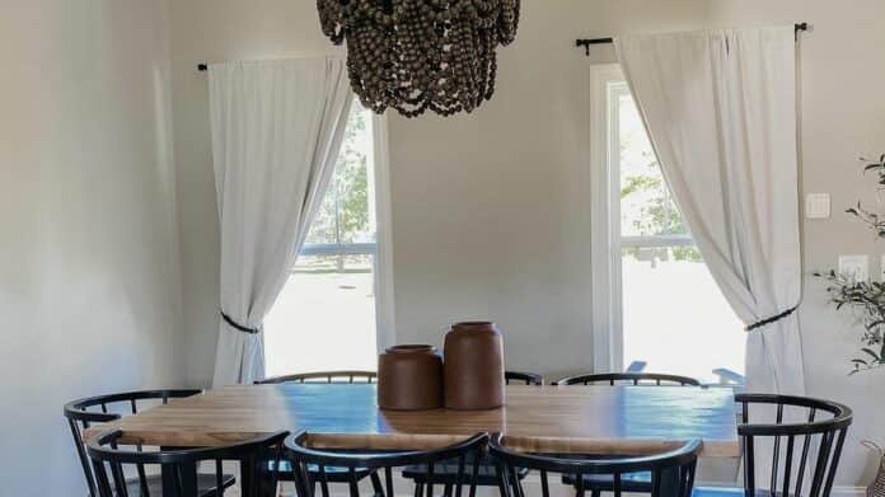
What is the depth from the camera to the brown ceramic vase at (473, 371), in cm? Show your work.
Edge pixels: (473, 321), (473, 411)
Physical span across the view ≈ 28.2 cm
Span in pixels = 411 - 321 = 90 px
Focal length ≈ 970 px
Depth = focal length · physical span / span in pixels = 970 · 28.2 / 90 = 303.9 cm
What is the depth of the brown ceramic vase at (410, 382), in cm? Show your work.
Edge pixels: (411, 343), (411, 411)
Physical span across the view ≈ 21.3 cm
Span in pixels = 411 - 343 = 68 px
Depth = focal length · physical span / span in pixels = 970 · 21.3 / 68 = 303.8 cm
